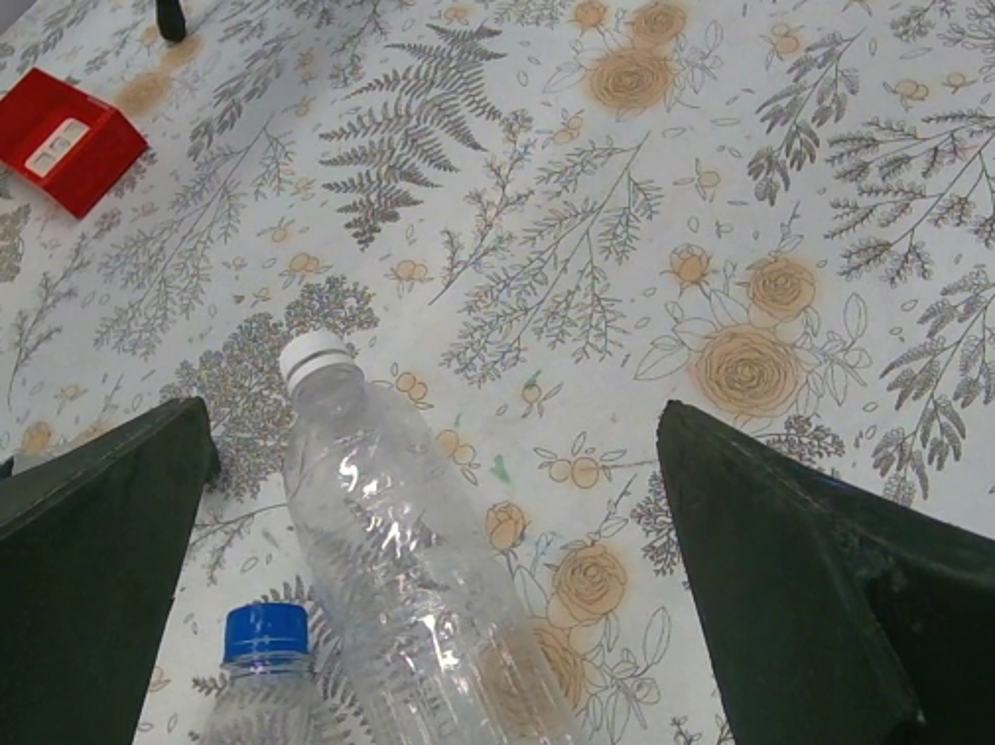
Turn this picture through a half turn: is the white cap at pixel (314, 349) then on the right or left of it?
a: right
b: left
a
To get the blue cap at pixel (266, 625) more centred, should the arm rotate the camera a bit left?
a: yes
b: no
a
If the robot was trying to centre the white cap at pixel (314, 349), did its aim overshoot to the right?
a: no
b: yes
b
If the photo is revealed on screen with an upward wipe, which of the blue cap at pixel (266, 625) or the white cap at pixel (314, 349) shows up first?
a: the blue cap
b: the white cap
a
